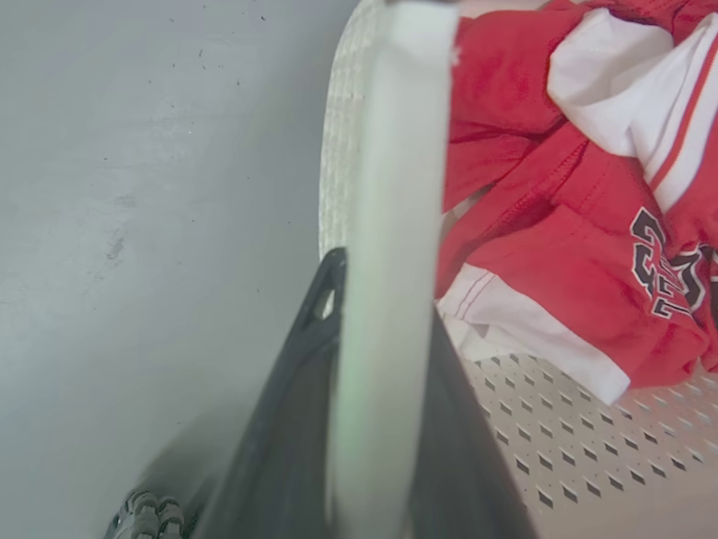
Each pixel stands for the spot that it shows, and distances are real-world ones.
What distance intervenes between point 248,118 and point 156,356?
0.215 meters

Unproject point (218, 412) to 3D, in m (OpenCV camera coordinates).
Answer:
(-0.128, 0.130, 0.430)

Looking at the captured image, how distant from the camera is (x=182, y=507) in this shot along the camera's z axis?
1.492 feet

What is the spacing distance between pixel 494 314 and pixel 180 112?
0.262m

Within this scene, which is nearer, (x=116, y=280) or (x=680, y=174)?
(x=680, y=174)

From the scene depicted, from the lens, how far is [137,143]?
33.1cm

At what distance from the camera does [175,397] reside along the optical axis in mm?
415

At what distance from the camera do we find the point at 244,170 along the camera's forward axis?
0.353 m

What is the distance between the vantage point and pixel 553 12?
216mm

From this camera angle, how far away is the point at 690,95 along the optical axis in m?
0.192

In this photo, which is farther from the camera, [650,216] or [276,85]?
[276,85]

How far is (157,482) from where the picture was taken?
1.447 ft

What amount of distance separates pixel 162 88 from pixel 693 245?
35.1 cm

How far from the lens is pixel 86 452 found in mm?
416

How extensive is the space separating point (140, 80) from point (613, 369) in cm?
35.3

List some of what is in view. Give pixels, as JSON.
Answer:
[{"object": "basket wall", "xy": [620, 485]}]

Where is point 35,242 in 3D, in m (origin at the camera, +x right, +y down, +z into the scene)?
(-0.243, -0.020, 0.343)

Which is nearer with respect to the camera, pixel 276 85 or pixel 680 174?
pixel 680 174
